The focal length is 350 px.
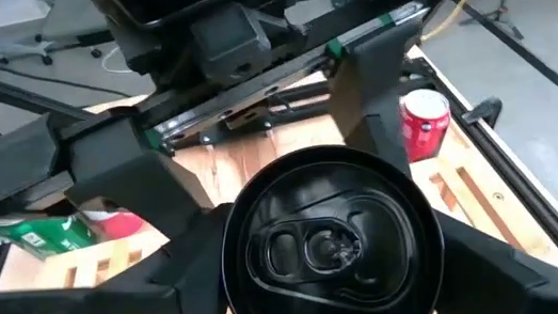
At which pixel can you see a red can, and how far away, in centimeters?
(423, 122), 42.6 centimeters

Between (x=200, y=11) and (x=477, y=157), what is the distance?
0.30 metres

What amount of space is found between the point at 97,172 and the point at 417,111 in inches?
15.88

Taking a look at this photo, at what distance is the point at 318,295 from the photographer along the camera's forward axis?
8.7 cm

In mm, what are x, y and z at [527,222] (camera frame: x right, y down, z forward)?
(203, 54, 267)

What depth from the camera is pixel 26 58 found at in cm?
273.6

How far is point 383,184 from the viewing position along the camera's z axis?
94 millimetres

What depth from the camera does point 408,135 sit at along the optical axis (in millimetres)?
450

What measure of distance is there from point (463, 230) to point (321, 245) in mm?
36

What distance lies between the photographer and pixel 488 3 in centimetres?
241.5

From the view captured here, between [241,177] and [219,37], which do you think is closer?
[219,37]

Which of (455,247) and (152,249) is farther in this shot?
(152,249)

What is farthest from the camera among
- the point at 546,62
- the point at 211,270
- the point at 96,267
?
the point at 546,62

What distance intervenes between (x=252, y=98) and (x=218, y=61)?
2.8cm

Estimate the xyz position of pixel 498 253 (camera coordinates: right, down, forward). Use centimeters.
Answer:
(4.7, 2.1, 7.0)

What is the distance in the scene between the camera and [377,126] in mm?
128

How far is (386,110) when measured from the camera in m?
0.13

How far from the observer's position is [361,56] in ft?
0.39
